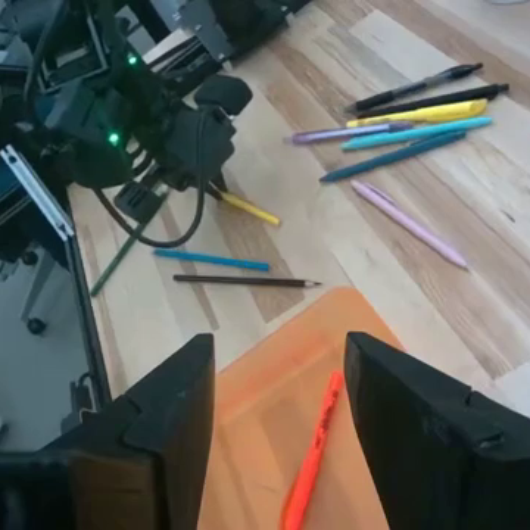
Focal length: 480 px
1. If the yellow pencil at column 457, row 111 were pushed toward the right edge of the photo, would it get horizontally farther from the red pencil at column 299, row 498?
yes
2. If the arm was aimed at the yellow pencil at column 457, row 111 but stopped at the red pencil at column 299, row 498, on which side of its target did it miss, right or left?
left
